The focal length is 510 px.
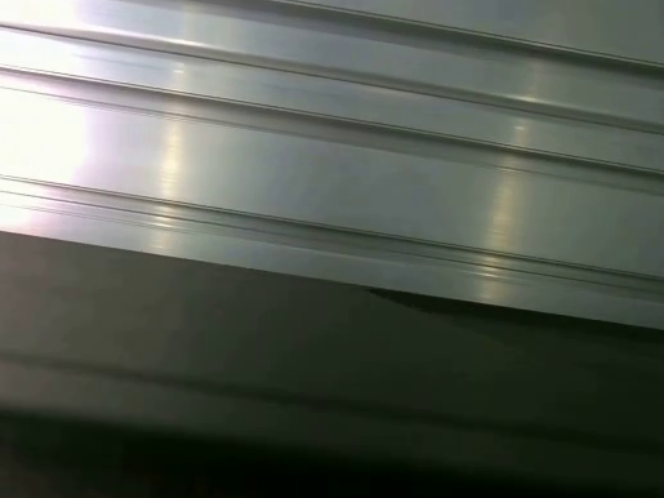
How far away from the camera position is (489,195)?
219mm

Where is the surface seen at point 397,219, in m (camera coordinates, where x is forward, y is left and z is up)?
(0.220, -0.028, 0.012)

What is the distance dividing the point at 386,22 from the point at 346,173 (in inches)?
2.32

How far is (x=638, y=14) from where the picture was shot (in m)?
0.191

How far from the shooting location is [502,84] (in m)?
0.202

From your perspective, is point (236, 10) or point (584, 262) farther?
point (584, 262)

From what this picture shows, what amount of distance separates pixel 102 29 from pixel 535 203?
0.186 metres

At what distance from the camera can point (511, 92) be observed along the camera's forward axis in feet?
0.665

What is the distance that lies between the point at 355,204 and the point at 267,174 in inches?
1.53

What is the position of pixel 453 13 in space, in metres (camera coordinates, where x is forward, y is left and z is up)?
(0.188, -0.044, 0.086)

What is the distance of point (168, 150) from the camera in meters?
0.206

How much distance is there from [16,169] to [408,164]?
0.163m

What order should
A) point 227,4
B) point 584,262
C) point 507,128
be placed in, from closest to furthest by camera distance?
point 227,4
point 507,128
point 584,262

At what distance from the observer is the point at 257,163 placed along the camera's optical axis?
8.25 inches

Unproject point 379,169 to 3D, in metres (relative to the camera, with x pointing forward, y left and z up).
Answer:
(0.213, -0.020, 0.033)

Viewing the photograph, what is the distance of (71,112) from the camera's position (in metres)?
0.200

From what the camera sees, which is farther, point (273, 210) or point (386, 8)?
point (273, 210)

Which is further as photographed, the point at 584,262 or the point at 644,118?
the point at 584,262

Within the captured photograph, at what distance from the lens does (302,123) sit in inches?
8.04

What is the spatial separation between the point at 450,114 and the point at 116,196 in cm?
14.1

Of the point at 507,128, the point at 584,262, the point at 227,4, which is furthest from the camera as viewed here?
the point at 584,262

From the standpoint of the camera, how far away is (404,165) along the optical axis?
21.3 cm

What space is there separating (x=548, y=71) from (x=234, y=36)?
120mm
